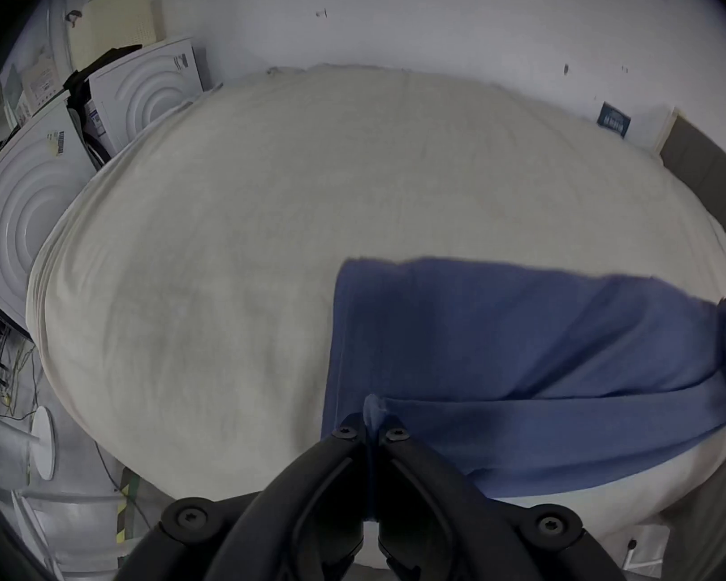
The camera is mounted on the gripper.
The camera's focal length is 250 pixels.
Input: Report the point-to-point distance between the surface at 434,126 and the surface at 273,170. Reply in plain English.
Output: Straight line: 0.215 metres.
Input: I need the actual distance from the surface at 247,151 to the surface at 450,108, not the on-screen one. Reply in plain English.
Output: It comes to 0.328 metres.
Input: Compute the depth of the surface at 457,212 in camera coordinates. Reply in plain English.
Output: It's about 0.190 metres away.
